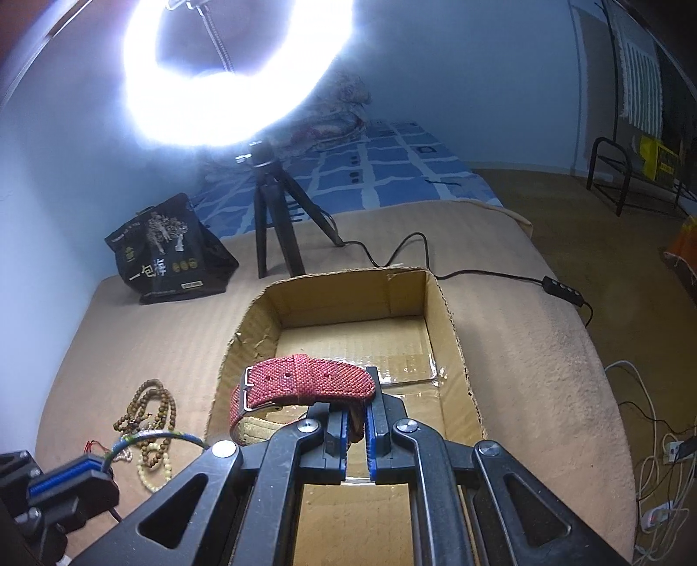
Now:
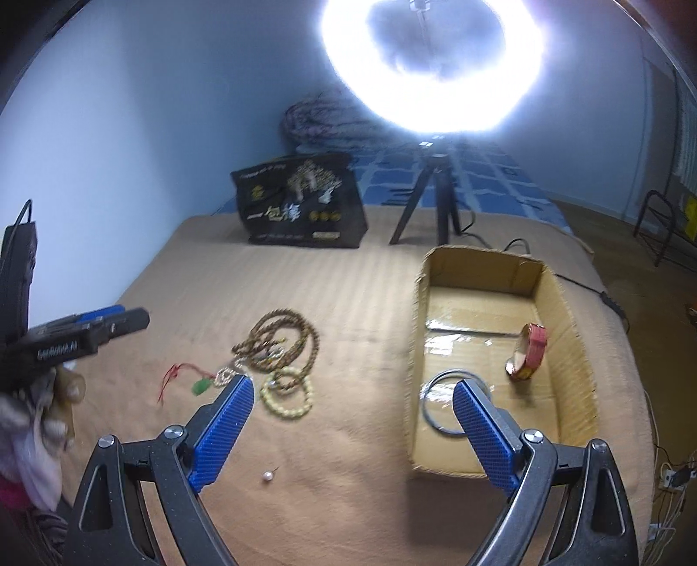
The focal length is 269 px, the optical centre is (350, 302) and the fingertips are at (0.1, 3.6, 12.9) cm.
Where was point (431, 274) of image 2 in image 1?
[277, 316]
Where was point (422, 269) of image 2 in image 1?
[242, 325]
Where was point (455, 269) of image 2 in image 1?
[304, 305]
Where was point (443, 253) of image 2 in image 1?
[279, 290]
